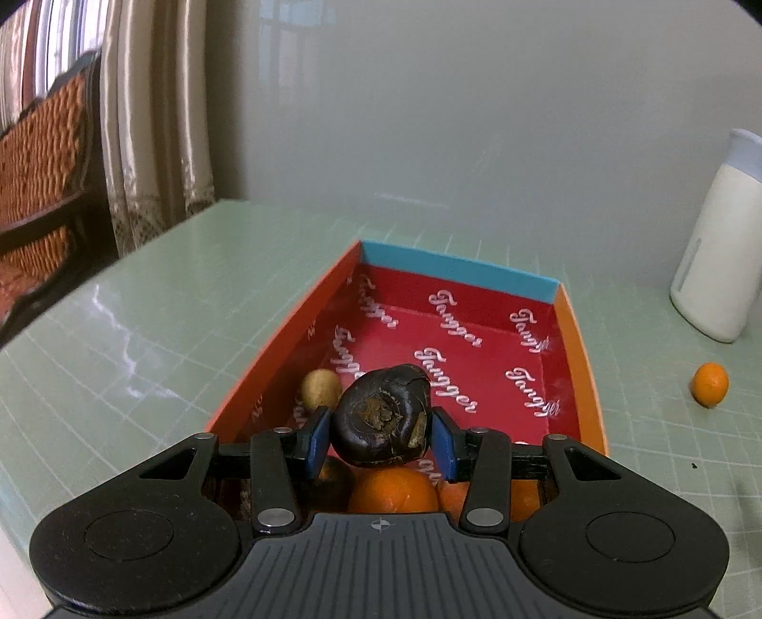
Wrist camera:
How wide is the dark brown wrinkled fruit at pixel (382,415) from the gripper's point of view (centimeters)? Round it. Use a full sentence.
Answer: The width across the dark brown wrinkled fruit at pixel (382,415) works out to 4cm.
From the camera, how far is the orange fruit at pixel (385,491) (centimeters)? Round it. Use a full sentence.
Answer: Along the camera's viewing axis, the orange fruit at pixel (385,491) is 13cm out.
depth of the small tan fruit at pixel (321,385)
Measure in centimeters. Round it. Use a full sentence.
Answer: The small tan fruit at pixel (321,385) appears at a camera distance of 20cm.
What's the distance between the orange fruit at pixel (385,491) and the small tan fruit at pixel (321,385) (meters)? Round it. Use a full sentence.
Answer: The orange fruit at pixel (385,491) and the small tan fruit at pixel (321,385) sit about 0.08m from each other.
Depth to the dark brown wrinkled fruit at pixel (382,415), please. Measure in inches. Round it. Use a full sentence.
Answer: The camera sees the dark brown wrinkled fruit at pixel (382,415) at a depth of 5in.
